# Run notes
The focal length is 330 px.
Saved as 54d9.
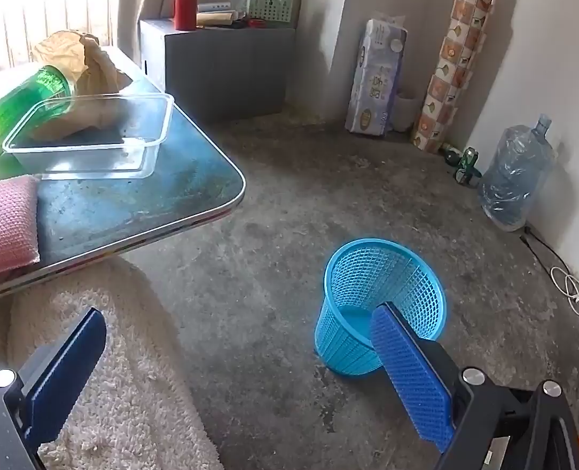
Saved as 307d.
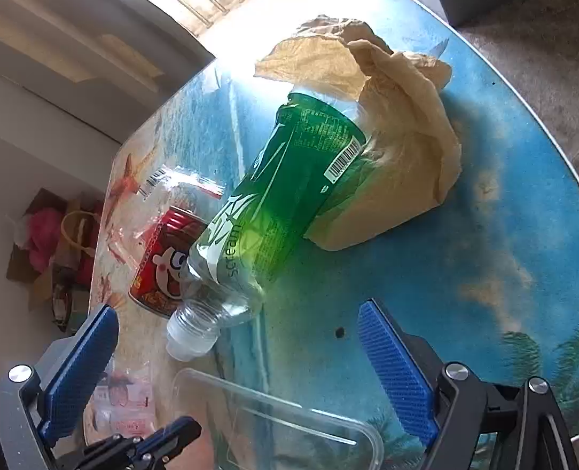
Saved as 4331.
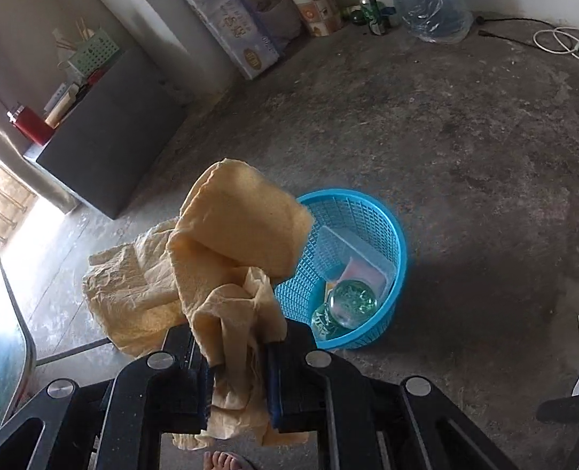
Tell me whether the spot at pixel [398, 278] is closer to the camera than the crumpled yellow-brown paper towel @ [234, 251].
no
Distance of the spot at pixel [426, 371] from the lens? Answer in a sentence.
The camera is separated from the spot at pixel [426, 371] by 519 millimetres.
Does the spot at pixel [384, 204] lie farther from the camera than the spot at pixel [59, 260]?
no
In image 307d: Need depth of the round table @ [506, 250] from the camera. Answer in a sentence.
In camera coordinates, the round table @ [506, 250] has a depth of 168 millimetres.
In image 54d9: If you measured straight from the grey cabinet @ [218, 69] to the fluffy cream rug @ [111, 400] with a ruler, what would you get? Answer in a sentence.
The actual distance between the grey cabinet @ [218, 69] and the fluffy cream rug @ [111, 400] is close to 1196 millimetres.
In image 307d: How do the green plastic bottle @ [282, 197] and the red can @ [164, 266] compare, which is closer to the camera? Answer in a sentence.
Between the green plastic bottle @ [282, 197] and the red can @ [164, 266], the lens is nearest to the green plastic bottle.
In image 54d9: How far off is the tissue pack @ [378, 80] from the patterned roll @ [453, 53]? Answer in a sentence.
From the patterned roll @ [453, 53] to the tissue pack @ [378, 80] it is 383 millimetres.
